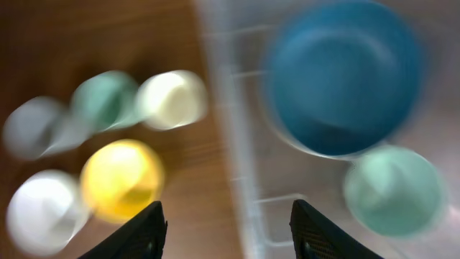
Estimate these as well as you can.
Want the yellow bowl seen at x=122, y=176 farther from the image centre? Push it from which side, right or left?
right

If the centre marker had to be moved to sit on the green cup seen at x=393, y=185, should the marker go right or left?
right

